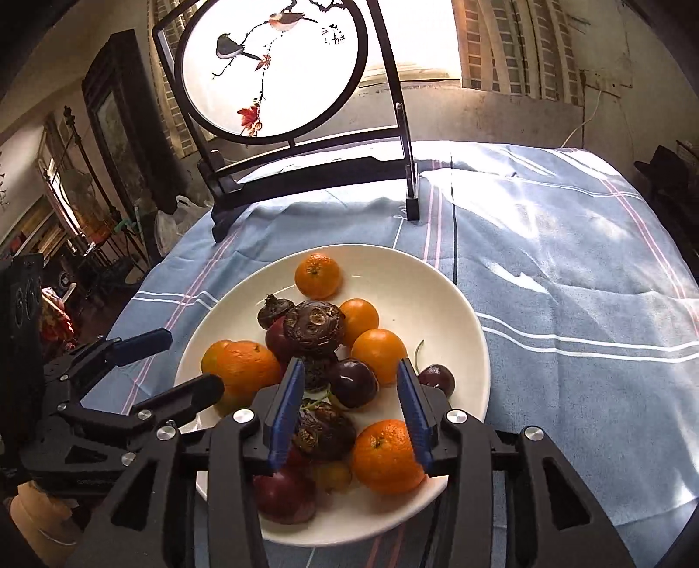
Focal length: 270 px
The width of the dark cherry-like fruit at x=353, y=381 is 1 inch.
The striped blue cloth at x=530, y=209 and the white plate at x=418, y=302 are 9 inches apart.
